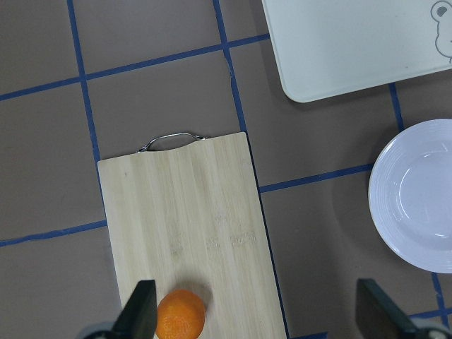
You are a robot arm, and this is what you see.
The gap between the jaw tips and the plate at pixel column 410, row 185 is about 42.9 centimetres.
